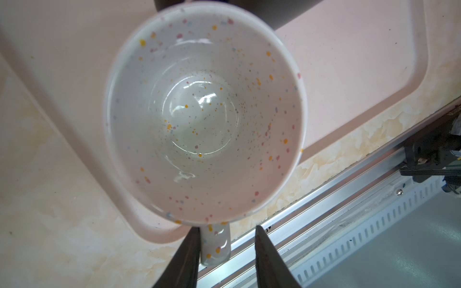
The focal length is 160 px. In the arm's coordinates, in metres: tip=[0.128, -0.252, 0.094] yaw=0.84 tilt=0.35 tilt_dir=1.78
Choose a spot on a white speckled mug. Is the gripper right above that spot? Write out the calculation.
White speckled mug: pixel (204, 112)
Spot straight below the gripper: (225, 234)
Offset right in the image ~ -0.005 m
Offset up in the image ~ 0.064 m
Image right, in the arm's axes = (cos(yaw), sin(yaw)) = (cos(0.84), sin(0.84)) = (0.667, 0.745)
Image up, in the arm's axes = (-sin(yaw), cos(yaw)) = (-0.745, 0.667)
Move = offset right * image right + offset up * image up = -0.005 * (0.667, 0.745) + 0.064 * (-0.745, 0.667) = (-0.051, 0.039) m
Goal = tip + move = (0.128, -0.252) + (-0.051, 0.039) = (0.077, -0.213) m
Distance to move = sqrt((-0.051)**2 + 0.039**2) = 0.064 m
Lined up (within 0.02 m)? 0.064 >= 0.02, so no
